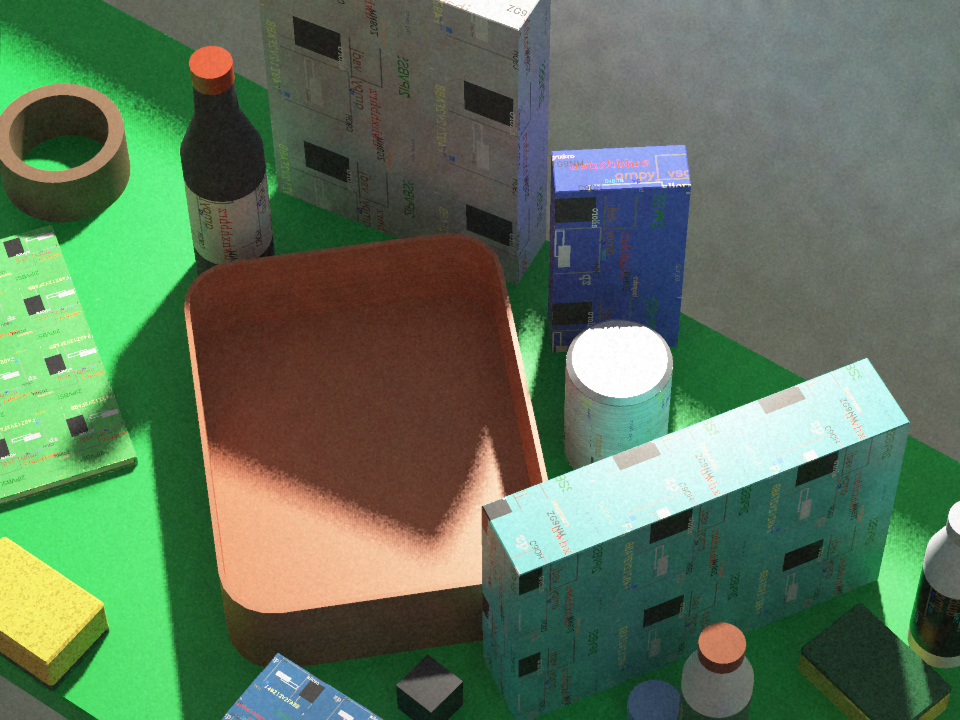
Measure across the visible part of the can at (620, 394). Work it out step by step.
True size ≈ 7.2 cm
Endpoints: (565, 393), (669, 396)
Size in the image = √((669 − 565)² + (396 − 393)²) = 104 px
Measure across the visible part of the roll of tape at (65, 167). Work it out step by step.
True size ≈ 10.9 cm
Endpoints: (51, 85), (74, 220)
Size in the image = √((74 − 51)² + (220 − 85)²) = 137 px
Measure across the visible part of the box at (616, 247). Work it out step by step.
True size ≈ 9.7 cm
Endpoints: (549, 247), (685, 249)
Size in the image = √((685 − 549)² + (249 − 247)²) = 136 px
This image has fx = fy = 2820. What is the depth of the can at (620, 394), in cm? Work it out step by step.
Distance = focal length × true size ÷ size in the image = 2820 × 7.2 ÷ 104 = 195.2 cm
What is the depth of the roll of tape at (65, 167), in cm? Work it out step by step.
Distance = focal length × true size ÷ size in the image = 2820 × 10.9 ÷ 137 = 224.4 cm
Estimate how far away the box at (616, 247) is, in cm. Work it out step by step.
Distance = focal length × true size ÷ size in the image = 2820 × 9.7 ÷ 136 = 201.1 cm
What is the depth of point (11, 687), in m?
2.848
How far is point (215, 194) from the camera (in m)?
2.021
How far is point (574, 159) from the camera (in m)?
1.953
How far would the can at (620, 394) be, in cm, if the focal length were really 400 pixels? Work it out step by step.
Distance = focal length × true size ÷ size in the image = 400 × 7.2 ÷ 104 = 27.7 cm
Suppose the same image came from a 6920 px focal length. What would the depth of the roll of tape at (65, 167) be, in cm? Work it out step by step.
Distance = focal length × true size ÷ size in the image = 6920 × 10.9 ÷ 137 = 550.6 cm
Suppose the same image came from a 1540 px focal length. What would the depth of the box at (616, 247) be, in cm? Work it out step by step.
Distance = focal length × true size ÷ size in the image = 1540 × 9.7 ÷ 136 = 109.8 cm
